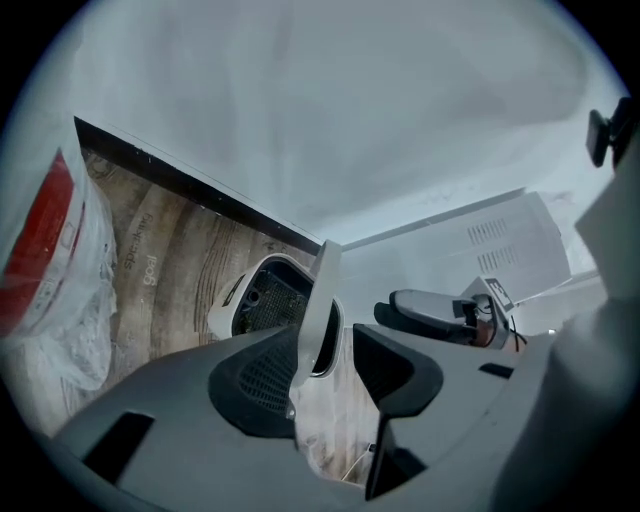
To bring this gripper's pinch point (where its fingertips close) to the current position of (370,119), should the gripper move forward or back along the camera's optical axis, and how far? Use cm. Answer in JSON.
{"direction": "forward", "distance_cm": 6.6}

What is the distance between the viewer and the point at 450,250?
13.52 inches

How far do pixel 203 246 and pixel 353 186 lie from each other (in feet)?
1.229

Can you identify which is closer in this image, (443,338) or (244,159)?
(443,338)

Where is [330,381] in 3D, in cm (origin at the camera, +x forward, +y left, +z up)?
(50.0, -3.5, -51.0)

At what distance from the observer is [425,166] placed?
24.4 cm

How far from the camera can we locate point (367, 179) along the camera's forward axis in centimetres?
28.9

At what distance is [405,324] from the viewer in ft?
0.423

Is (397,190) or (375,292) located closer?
(397,190)

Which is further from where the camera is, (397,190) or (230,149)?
(397,190)

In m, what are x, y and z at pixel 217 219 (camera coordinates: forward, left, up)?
(0.344, 0.272, 0.091)

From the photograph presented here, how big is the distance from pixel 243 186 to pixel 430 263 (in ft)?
1.687

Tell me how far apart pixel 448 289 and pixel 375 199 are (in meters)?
0.310

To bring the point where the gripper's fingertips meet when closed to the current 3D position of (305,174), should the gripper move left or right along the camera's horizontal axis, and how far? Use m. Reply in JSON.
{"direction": "left", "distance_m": 0.040}

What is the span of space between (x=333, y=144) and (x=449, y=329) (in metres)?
0.297

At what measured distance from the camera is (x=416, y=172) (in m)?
0.261

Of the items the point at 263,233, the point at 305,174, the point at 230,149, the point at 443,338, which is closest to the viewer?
the point at 443,338

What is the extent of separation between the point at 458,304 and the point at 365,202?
0.983ft

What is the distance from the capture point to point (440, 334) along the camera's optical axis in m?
0.120

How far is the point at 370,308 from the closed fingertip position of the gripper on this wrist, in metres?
0.399

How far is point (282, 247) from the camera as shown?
512mm

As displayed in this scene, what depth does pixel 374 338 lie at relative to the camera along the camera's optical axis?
71 millimetres

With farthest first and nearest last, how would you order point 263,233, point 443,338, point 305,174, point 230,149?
point 263,233 > point 305,174 > point 230,149 > point 443,338

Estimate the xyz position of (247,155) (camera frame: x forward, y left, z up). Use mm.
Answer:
(225, 132, 176)

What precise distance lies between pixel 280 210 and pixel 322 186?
0.434 feet

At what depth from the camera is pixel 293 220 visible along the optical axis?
0.418m

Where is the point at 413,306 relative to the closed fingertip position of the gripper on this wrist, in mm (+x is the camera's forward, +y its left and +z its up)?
(13, -77, 5)
